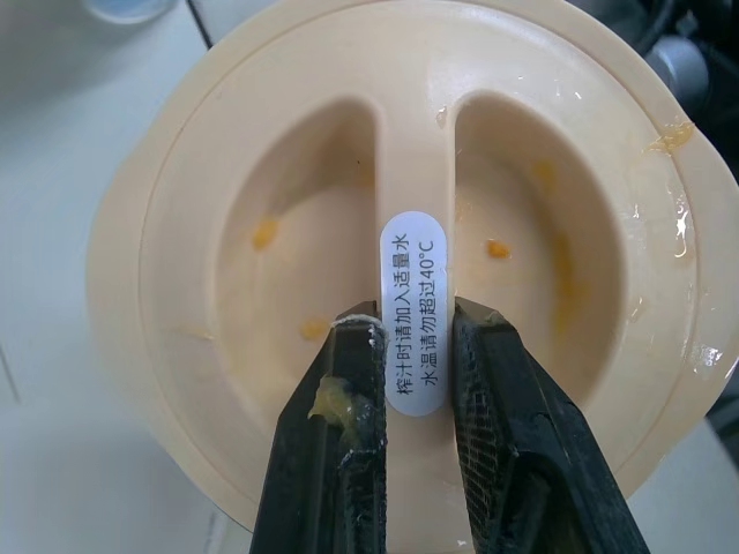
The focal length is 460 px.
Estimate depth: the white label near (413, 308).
9.2 cm
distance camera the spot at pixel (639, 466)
9.8 cm
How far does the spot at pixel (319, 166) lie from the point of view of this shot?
10.9 cm
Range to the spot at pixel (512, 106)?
10.0 cm
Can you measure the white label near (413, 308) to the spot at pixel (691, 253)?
6.4 cm
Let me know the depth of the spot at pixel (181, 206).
10.2 cm
